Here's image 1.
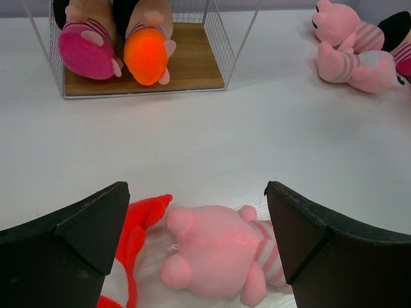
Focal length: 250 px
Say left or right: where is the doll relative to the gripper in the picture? Left.
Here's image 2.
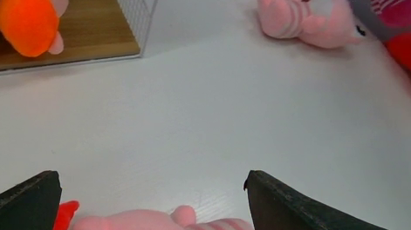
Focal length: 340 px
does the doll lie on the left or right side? Left.
